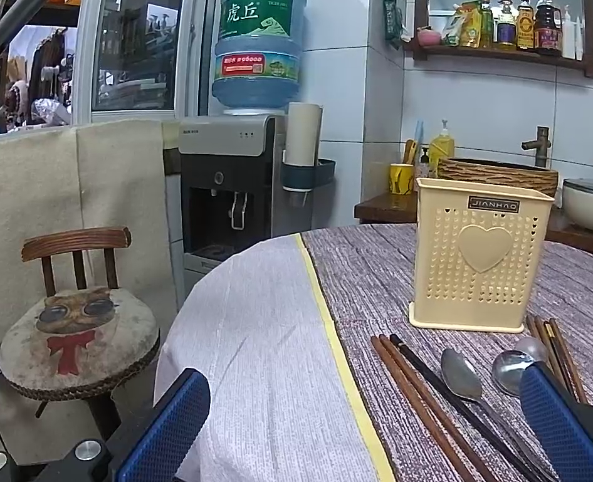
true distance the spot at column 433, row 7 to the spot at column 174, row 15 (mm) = 962
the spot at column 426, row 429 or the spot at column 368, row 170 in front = spot at column 426, row 429
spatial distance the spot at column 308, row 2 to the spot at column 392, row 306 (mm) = 1069
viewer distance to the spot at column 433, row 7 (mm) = 1243
